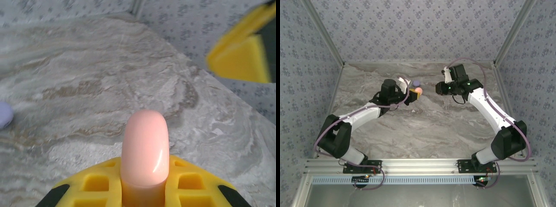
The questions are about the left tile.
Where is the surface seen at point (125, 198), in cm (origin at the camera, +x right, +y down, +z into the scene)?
(-0.5, 3.8, 6.6)

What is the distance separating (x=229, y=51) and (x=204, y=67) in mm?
561

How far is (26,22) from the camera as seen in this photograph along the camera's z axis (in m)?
0.43

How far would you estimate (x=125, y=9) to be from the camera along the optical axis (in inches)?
27.62

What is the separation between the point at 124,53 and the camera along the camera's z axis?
484 mm

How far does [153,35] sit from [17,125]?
0.52 metres

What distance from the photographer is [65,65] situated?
14.69 inches

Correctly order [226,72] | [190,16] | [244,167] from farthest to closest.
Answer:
[190,16] > [244,167] > [226,72]

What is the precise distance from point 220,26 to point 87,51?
45.9 cm

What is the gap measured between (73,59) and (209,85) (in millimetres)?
411

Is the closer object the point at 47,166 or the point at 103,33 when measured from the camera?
the point at 47,166

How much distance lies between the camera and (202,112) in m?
0.44

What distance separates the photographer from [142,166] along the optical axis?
63mm

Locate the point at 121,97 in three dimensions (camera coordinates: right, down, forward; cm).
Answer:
(-3.6, -1.2, 37.4)

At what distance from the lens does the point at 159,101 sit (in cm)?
40.9

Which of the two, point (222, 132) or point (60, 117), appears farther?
point (222, 132)

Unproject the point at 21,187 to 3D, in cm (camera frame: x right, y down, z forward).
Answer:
(-14.8, 10.7, 21.6)

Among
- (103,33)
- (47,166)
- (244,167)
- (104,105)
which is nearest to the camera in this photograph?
(47,166)

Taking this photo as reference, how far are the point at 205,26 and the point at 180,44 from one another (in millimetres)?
117

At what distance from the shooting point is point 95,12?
23.04 inches

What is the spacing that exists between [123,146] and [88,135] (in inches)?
9.39

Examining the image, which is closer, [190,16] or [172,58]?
[172,58]

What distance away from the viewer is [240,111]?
51.5 centimetres
